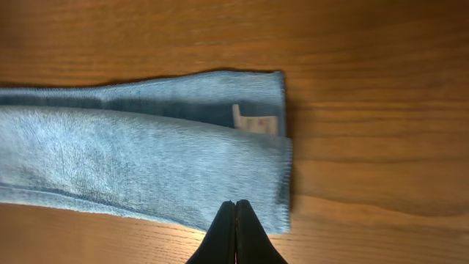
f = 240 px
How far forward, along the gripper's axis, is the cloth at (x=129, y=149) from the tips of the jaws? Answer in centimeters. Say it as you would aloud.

Nine centimetres.

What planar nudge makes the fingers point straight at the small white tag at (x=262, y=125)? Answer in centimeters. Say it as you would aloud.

Right by two centimetres / up by zero centimetres.

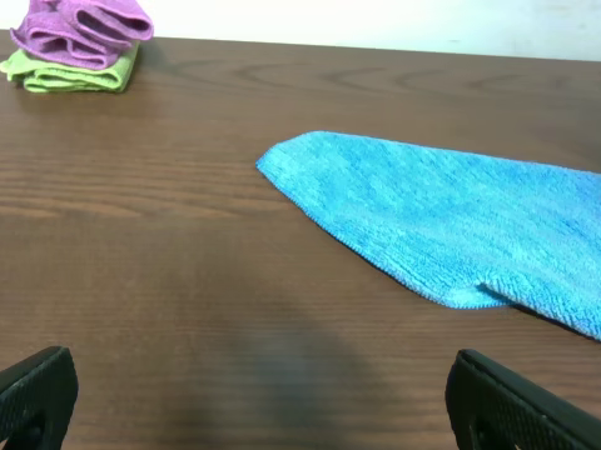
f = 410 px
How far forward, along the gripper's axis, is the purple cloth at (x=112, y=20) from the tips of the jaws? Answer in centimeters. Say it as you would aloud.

Thirty-nine centimetres.

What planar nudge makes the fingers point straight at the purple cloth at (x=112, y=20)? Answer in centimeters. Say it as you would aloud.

Left by fifteen centimetres / up by eight centimetres.

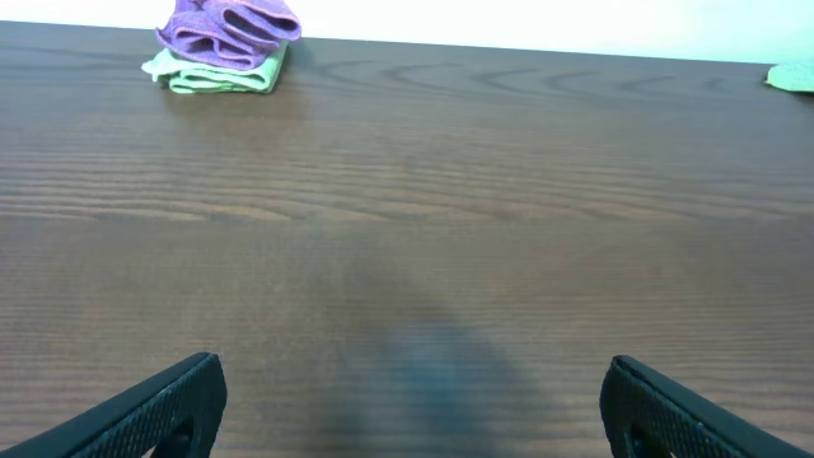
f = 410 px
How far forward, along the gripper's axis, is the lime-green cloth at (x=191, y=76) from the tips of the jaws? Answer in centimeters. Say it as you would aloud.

Thirty-seven centimetres.

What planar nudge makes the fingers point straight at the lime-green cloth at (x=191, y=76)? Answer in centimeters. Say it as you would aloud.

Left by twenty-two centimetres / up by three centimetres.

